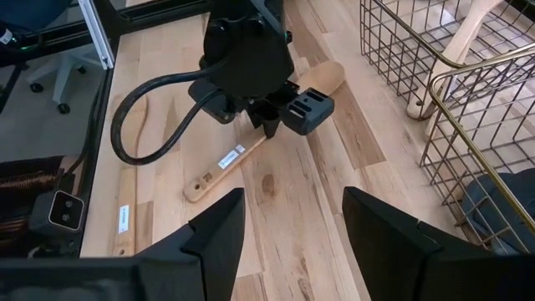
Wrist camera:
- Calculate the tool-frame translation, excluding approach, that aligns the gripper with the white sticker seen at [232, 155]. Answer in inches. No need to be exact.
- You'd move 3 inches left and 3 inches down.
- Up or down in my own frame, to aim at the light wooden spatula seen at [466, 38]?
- It's up.
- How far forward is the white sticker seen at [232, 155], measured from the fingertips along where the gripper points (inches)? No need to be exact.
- About 10 inches along the axis.
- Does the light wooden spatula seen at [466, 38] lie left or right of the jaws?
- Hmm, right.
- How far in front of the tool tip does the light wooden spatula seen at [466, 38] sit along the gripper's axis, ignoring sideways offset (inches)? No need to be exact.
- I'd say 12 inches.
